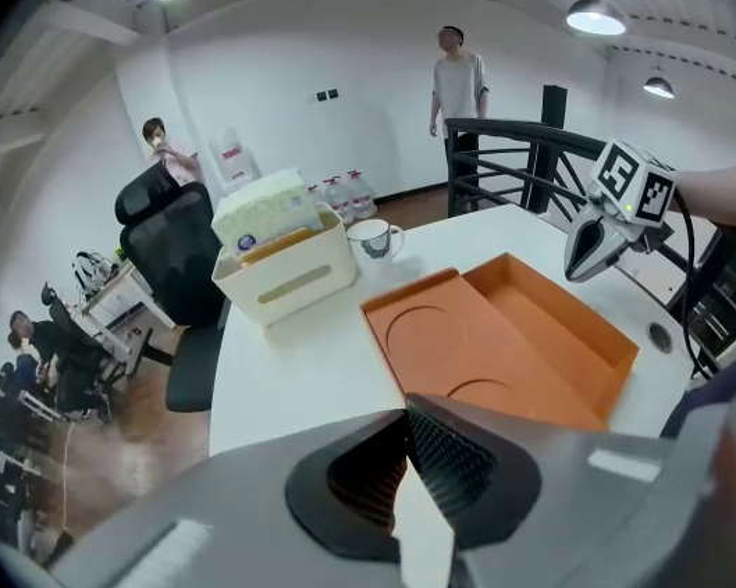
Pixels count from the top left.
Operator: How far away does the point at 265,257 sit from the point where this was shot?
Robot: 258 millimeters
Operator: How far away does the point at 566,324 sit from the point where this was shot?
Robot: 218 millimeters
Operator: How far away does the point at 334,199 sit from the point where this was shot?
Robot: 2217 millimeters
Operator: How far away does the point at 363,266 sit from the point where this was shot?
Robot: 343 millimeters
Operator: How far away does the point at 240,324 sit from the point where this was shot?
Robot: 351 millimeters
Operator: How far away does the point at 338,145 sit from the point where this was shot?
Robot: 1925 millimeters
